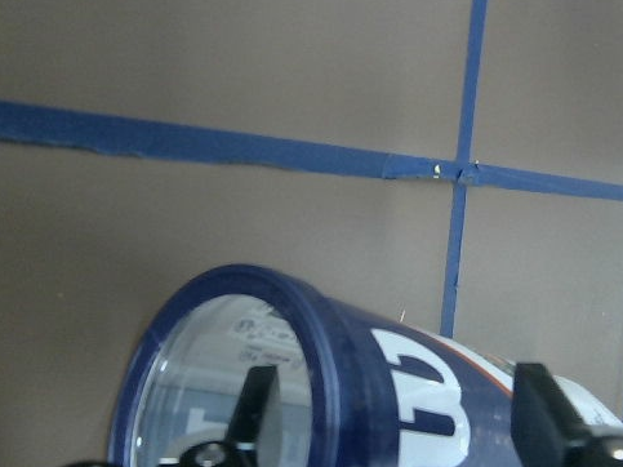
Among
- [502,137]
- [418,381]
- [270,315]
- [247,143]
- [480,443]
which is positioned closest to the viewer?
[480,443]

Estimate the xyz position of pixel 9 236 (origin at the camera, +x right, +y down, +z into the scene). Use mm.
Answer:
(-70, 1, 146)

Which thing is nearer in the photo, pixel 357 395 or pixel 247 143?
pixel 357 395

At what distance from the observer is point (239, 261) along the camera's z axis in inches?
7.46

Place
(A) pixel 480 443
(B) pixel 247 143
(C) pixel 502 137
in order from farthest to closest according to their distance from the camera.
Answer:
1. (C) pixel 502 137
2. (B) pixel 247 143
3. (A) pixel 480 443

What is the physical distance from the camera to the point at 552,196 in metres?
0.32

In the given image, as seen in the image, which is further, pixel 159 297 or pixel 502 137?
pixel 502 137

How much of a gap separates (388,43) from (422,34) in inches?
0.81

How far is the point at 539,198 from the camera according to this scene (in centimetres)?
31.1

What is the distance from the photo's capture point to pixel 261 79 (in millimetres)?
189

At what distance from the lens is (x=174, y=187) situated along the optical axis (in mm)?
173

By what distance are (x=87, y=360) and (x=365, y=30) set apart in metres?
0.14

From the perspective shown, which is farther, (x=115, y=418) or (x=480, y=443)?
(x=115, y=418)

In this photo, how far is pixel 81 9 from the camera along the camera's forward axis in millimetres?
152

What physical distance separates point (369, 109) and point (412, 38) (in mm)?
37

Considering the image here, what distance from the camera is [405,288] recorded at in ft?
0.80

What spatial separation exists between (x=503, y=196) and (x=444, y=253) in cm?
5.3

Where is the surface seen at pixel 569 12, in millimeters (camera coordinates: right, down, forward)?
(137, -117, 313)

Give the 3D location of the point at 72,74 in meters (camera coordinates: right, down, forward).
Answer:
(-0.058, -0.039, 0.152)

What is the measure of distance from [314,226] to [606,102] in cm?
24.3

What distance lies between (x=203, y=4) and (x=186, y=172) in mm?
47

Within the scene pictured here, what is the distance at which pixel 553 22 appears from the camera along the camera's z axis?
304 millimetres

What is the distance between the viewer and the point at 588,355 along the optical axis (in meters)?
0.38
